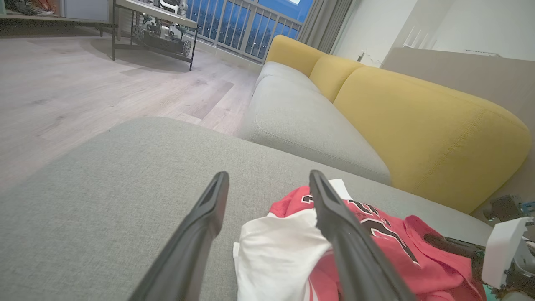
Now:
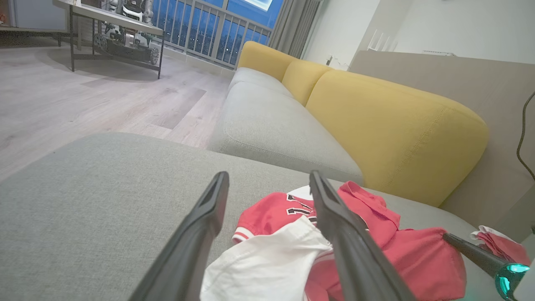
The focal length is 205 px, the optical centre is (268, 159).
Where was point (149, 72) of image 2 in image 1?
[181, 64]
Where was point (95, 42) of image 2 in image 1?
[133, 33]
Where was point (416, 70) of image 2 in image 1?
[456, 69]
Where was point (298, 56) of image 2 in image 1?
[328, 51]
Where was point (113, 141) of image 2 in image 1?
[160, 125]
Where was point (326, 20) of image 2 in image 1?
[360, 15]
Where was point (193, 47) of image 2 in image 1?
[223, 41]
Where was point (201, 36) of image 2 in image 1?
[231, 30]
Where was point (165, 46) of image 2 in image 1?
[197, 38]
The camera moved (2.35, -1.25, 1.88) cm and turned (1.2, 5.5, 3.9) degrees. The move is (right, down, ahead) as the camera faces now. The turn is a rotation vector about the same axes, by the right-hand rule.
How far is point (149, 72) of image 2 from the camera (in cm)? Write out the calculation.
Same point in image 1: (181, 64)
Lens distortion: small
Corrected for the turn = (181, 64) rotated by (-1.2, -5.5, -3.9) degrees = (151, 72)
Shift in x = 151 - 149 = 2 px, too small to triangulate
Depth by eye ~ 213.5 cm
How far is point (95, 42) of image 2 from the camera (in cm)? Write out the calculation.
Same point in image 1: (133, 33)
Lens distortion: too large to triangulate
Depth by eye ~ 207.1 cm
